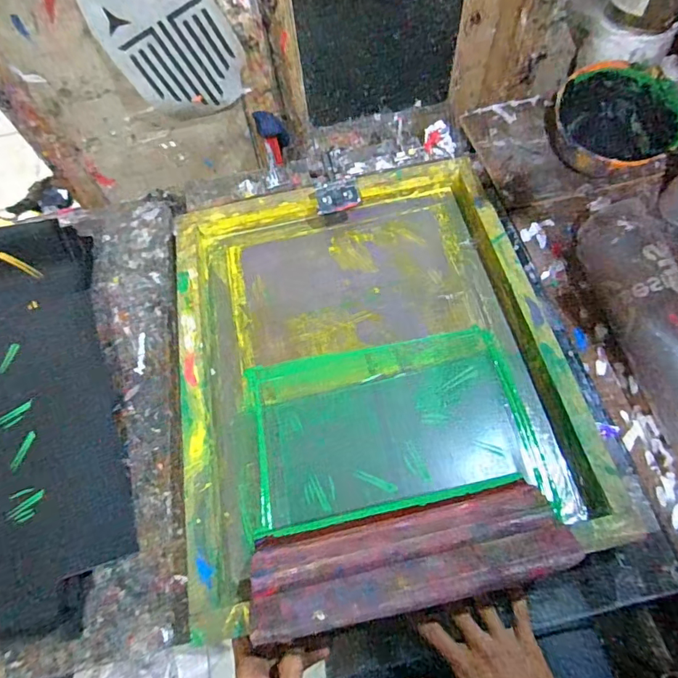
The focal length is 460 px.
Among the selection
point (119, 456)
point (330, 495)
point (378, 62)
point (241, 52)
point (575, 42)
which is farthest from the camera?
point (378, 62)

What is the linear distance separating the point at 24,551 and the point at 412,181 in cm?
69.2

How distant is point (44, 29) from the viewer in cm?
59.5

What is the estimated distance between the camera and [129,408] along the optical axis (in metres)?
0.612

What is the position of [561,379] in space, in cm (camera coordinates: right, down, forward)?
(25.7, 4.7, 53.3)

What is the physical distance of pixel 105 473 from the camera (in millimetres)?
569

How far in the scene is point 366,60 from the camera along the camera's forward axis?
0.892 metres

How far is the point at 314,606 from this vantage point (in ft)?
1.367

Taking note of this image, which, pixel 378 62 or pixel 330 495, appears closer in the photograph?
pixel 330 495

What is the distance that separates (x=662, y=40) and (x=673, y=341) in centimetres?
44.9

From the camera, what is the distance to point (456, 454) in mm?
541

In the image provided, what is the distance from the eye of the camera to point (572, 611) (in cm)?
49.1

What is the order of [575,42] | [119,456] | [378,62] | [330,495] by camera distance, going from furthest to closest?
[378,62], [575,42], [119,456], [330,495]

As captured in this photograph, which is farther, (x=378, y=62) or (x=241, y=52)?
(x=378, y=62)

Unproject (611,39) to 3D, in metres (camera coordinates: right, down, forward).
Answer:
(0.399, -0.438, 0.674)

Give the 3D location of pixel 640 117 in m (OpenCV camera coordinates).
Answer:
(0.453, -0.333, 0.692)

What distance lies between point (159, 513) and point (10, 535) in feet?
0.549

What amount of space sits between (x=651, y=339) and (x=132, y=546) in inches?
25.65

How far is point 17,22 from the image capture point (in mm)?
581

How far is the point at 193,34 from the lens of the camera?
631 millimetres

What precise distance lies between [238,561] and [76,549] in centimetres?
19.7

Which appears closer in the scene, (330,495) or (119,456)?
(330,495)

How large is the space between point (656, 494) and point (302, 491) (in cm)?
40.4
